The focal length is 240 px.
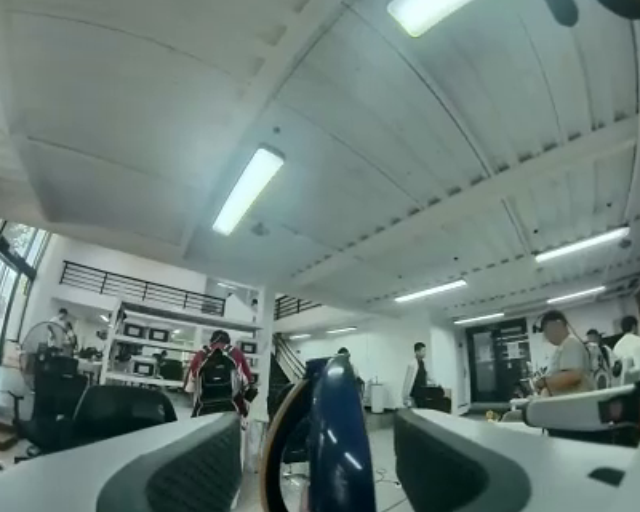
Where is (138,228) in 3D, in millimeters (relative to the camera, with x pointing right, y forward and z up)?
(-2338, 2738, 437)

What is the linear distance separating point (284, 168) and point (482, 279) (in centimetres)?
378.1

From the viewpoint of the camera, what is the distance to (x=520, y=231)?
8.318ft

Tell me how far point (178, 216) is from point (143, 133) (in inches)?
45.43

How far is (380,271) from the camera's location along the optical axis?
3.82 metres

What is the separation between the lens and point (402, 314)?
490.1cm

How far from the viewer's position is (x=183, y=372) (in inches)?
96.21

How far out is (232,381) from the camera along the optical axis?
153.9 cm

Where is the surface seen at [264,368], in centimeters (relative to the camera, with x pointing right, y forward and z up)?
(-83.5, 327.4, -166.2)

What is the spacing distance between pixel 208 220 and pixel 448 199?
260.3 centimetres

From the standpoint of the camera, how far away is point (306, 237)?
3059mm

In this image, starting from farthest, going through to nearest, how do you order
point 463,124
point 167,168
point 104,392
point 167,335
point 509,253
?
point 509,253 > point 167,335 > point 167,168 > point 463,124 > point 104,392

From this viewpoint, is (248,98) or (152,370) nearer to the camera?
(248,98)

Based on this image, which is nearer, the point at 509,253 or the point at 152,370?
the point at 152,370

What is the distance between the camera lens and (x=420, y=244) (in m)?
3.05

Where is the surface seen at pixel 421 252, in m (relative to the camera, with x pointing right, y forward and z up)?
(1.414, 3.242, 0.083)

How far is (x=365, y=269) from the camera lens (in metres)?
3.81

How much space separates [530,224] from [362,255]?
7.114ft

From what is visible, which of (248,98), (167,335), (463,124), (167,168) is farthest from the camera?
(167,335)

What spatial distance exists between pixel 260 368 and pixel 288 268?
1635mm

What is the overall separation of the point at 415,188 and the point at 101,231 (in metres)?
3.77

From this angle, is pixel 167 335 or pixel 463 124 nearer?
pixel 463 124

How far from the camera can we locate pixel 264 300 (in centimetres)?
377.4
